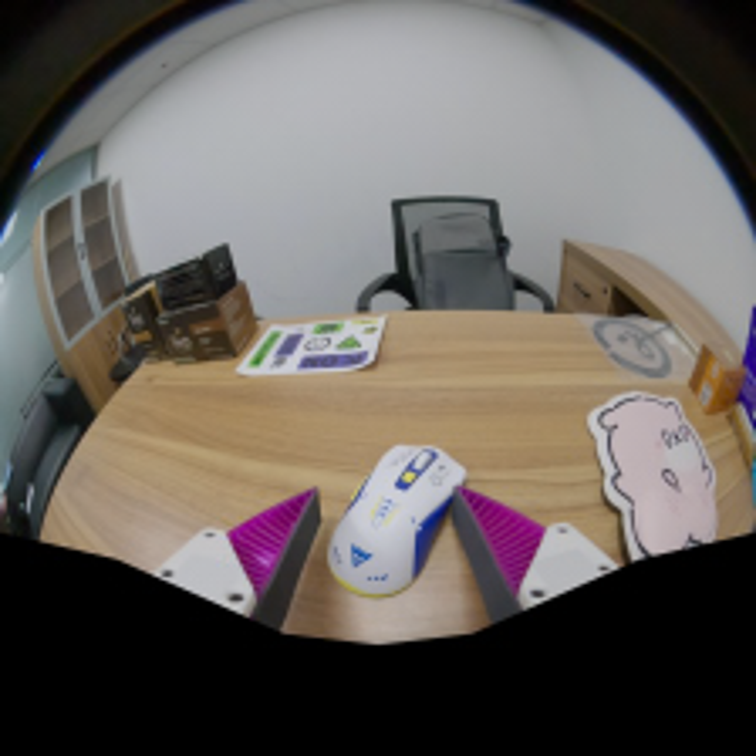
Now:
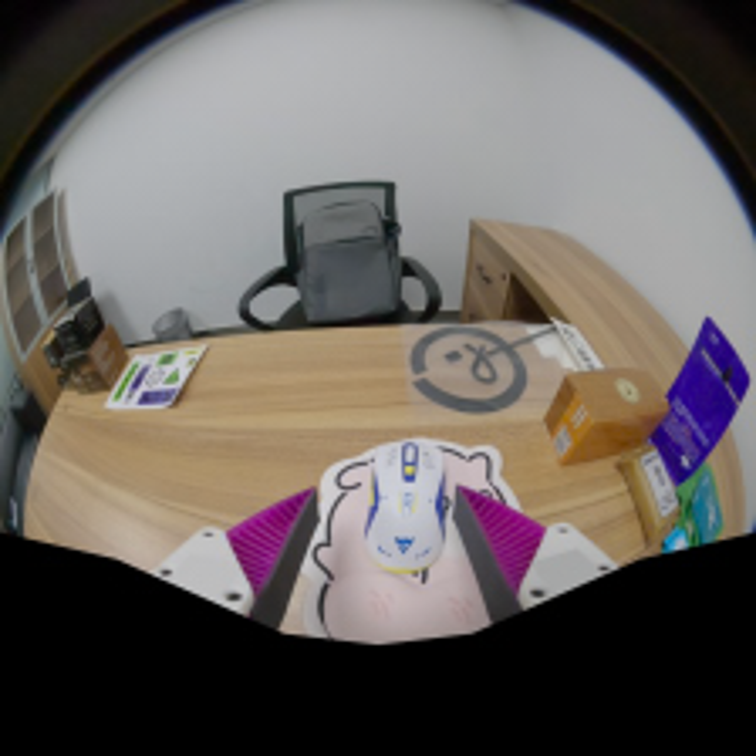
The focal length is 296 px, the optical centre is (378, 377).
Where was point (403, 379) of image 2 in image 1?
[600, 352]
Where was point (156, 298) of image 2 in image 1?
hidden
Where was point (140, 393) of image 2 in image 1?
[297, 358]
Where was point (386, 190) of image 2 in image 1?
[490, 207]
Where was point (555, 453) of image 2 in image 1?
[700, 405]
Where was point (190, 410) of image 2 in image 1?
[397, 372]
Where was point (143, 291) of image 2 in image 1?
hidden
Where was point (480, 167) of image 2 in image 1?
[560, 191]
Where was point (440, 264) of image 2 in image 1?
hidden
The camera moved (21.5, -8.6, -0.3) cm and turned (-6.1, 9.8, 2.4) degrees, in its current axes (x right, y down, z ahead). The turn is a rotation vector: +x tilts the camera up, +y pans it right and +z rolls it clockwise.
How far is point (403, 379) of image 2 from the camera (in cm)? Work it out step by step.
In image 1: (600, 352)
Lens distortion: too large to triangulate
Depth by eye: about 36.7 cm
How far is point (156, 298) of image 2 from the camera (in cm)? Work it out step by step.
In image 1: hidden, so can't triangulate
Depth by eye: about 150.5 cm
